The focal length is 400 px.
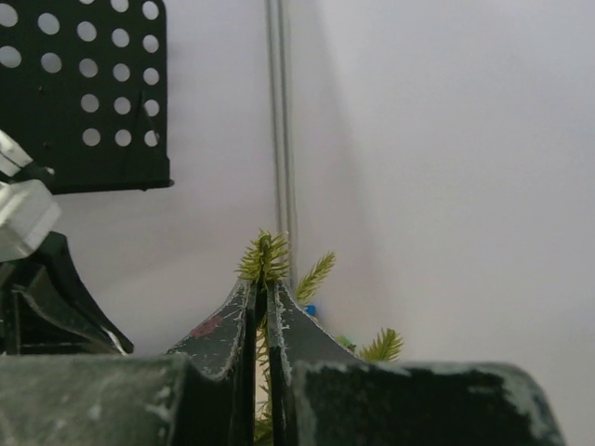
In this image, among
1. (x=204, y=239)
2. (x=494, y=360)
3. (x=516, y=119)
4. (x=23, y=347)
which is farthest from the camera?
(x=204, y=239)

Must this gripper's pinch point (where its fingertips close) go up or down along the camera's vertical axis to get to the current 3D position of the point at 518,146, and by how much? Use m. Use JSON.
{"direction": "up", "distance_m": 0.103}

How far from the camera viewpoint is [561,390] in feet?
1.517

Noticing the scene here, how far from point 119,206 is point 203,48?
297 millimetres

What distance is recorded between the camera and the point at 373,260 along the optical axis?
2.236 feet

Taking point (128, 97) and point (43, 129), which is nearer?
point (43, 129)

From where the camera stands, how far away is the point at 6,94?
43.3 centimetres

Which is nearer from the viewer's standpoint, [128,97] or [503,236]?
[503,236]

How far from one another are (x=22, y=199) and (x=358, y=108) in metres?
0.503

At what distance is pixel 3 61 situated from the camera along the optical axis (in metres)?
0.424

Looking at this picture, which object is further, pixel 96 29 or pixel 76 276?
pixel 96 29

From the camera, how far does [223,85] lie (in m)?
0.691

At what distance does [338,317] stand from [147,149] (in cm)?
48.7

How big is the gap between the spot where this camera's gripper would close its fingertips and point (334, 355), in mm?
74

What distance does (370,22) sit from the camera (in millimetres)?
557

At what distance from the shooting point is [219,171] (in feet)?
2.450

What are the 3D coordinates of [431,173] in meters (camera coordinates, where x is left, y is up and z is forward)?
(-0.175, 0.065, 0.538)

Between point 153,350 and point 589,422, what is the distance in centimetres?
70.7

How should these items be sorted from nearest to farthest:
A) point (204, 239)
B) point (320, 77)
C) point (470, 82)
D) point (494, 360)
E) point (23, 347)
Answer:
point (23, 347) → point (470, 82) → point (494, 360) → point (320, 77) → point (204, 239)

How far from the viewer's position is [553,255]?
17.09 inches

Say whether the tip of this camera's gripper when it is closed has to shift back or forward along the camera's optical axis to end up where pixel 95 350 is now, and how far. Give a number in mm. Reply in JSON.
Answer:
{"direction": "forward", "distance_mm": 154}

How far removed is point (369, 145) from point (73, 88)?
41.2 centimetres

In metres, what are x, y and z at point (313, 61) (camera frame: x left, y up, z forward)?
(-0.026, 0.270, 0.676)

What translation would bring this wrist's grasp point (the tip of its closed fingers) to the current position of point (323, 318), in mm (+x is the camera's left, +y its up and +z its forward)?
(-66, -183, 716)

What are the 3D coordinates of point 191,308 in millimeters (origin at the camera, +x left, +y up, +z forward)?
(221, -178, 818)

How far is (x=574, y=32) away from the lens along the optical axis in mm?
372

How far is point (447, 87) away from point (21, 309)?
0.483 metres
